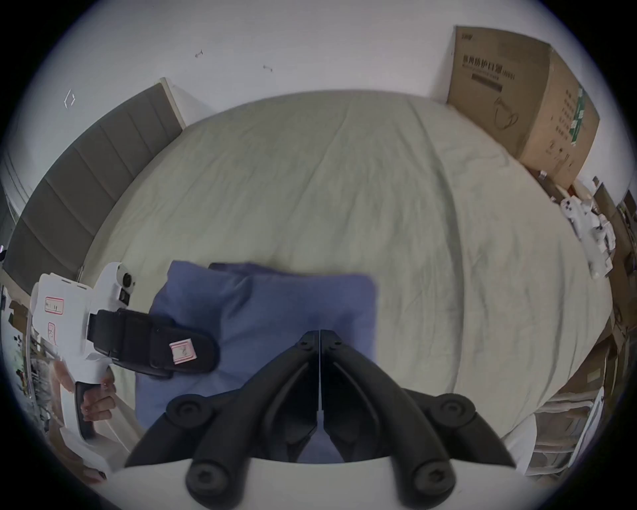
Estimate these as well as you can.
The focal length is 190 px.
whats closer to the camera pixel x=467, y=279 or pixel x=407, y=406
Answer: pixel x=407, y=406
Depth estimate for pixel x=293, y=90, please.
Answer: 27.4 inches
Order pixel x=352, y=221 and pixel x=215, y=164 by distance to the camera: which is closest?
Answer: pixel x=352, y=221
